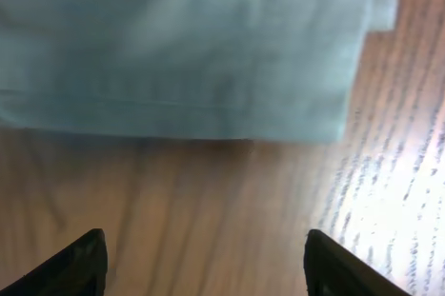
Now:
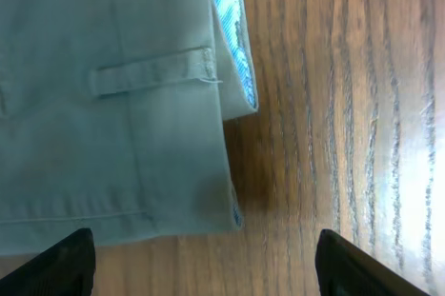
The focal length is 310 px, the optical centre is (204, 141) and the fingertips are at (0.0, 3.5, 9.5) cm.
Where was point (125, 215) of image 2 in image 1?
[223, 109]
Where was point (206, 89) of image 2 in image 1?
out of view
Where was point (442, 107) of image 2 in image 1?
out of view
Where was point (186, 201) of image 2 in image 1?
[299, 105]
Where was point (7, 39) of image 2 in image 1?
out of view
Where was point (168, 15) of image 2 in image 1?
out of view
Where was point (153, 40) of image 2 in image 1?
out of view
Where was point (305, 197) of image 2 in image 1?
[397, 130]
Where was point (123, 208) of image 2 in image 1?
[225, 101]
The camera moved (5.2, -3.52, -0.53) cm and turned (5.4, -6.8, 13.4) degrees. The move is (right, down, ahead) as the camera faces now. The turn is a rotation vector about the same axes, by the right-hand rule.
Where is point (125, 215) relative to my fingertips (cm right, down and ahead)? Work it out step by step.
Match in image 1: (223, 109)
Lens distortion: small
Without the rotation = (223, 109) rotated by (-5.4, 6.8, -13.4) degrees = (255, 130)
Disparity in x = 255 - 125 = 130 px
Pixels from centre = 255 - 204 = 51 px
Depth = (focal length * move right - pixels from centre * move ahead) / disparity = (310 * 5.2 - 51 * (-0.53)) / 130 = (1612 - (-27.03)) / 130 = 1639.03 / 130 = 12.6 cm
Right of the camera = (x - centre x) * depth / focal length = (125 - 204) * 12.6 / 310 = -3.2 cm
Down from the camera = (y - centre y) * depth / focal length = (215 - 141) * 12.6 / 310 = 3.0 cm
From the fingertips = (right, down, depth) - fingertips = (-3.2, 3.0, 12.6) - (0.0, 3.5, 9.5) = (-3.2, -0.5, 3.1) cm
Between the fingers? no
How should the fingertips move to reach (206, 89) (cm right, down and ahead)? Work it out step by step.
Match in image 1: out of view, so can't triangulate
Estimated depth: about 10.7 cm
Right of the camera = (x - centre x) * depth / focal length = (206 - 204) * 10.7 / 310 = 0.1 cm
Down from the camera = (y - centre y) * depth / focal length = (89 - 141) * 10.7 / 310 = -1.8 cm
From the fingertips = (right, down, depth) - fingertips = (0.1, -1.8, 10.7) - (0.0, 3.5, 9.5) = (0.1, -5.3, 1.2) cm
Between the fingers? no
